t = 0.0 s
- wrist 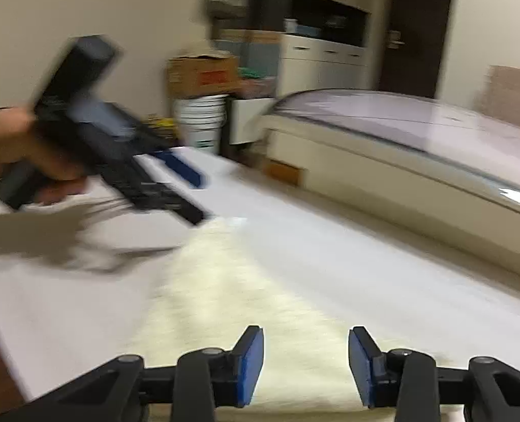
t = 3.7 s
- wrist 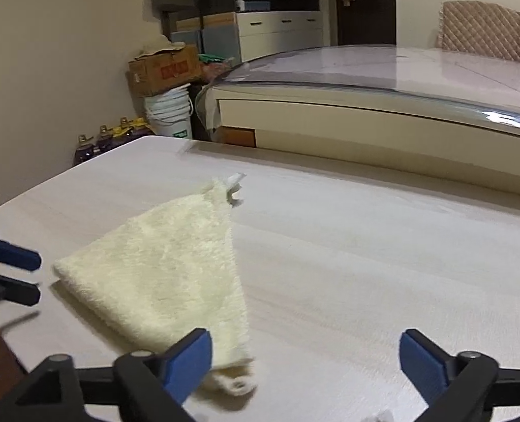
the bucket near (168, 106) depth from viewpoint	2.31 m
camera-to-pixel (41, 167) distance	1.96 m
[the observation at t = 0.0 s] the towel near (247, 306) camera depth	0.25 m
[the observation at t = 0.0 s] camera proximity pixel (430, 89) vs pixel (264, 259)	pixel (264, 259)
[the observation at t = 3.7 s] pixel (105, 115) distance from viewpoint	2.22 m
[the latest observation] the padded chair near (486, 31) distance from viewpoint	1.29 m
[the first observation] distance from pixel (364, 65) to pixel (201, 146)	1.87 m
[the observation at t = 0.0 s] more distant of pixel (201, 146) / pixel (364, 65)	pixel (364, 65)
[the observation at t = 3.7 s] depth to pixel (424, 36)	1.59 m
